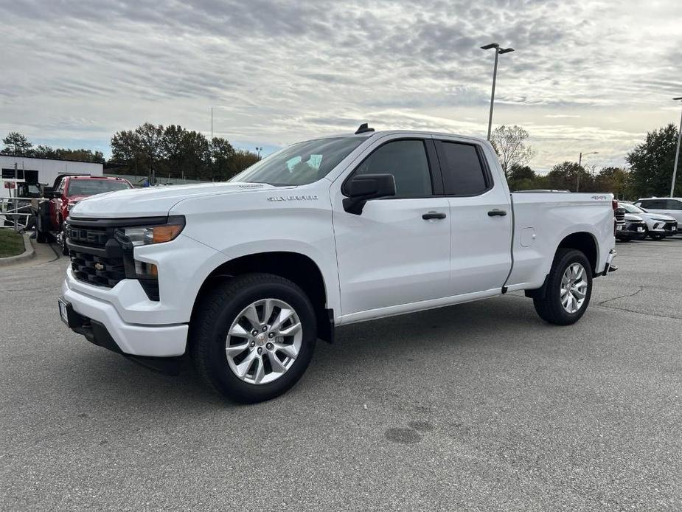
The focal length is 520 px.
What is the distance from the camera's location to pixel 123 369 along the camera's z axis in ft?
13.6

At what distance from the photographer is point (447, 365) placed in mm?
4383

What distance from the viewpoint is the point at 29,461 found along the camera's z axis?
2.78 m

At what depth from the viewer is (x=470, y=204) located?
464 cm

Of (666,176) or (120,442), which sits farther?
(666,176)

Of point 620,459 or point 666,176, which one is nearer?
point 620,459

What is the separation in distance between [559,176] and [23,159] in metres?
64.2

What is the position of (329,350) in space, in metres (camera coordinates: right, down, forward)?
(-0.10, 0.87, 4.78)

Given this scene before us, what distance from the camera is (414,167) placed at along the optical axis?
4.43 metres

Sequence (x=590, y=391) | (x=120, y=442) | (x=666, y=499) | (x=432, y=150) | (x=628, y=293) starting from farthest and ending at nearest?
1. (x=628, y=293)
2. (x=432, y=150)
3. (x=590, y=391)
4. (x=120, y=442)
5. (x=666, y=499)

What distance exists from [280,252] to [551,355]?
106 inches

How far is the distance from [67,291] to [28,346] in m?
1.46

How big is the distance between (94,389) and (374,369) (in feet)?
6.93

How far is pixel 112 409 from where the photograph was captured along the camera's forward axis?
3451 millimetres

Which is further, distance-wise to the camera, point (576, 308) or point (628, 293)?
point (628, 293)

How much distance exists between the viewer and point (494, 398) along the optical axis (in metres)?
3.69

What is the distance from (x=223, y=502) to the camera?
96.7 inches

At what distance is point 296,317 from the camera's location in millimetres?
3600

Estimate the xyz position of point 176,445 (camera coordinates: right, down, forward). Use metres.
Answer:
(-0.94, 1.08, 2.98)

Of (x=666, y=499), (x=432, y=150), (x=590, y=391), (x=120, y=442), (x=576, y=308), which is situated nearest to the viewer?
(x=666, y=499)

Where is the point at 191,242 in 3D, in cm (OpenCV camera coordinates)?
(-91, -8, 317)

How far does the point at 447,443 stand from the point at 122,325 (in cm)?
204

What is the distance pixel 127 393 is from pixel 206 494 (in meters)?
1.48
